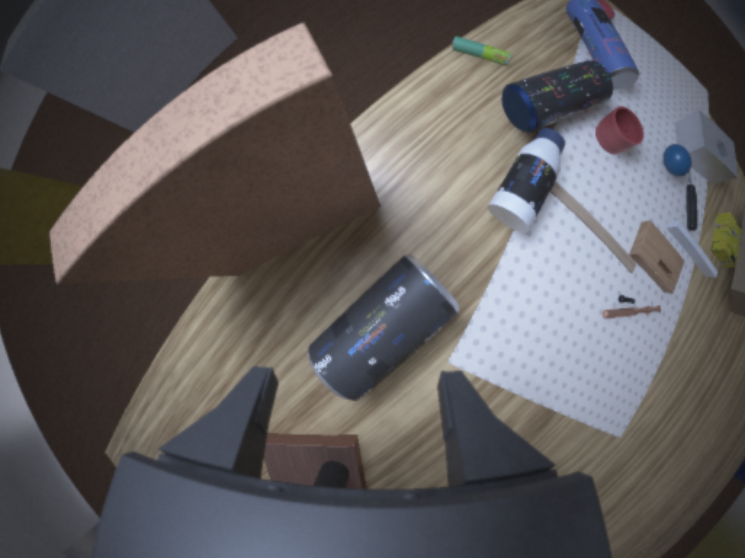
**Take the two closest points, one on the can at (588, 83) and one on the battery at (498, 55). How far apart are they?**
Approx. 3.7 cm

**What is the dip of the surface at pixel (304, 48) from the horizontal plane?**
Approx. 1 deg

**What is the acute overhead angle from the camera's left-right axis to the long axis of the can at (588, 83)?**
Approx. 28 deg

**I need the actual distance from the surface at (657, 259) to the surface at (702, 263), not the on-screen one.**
Approx. 11.2 cm

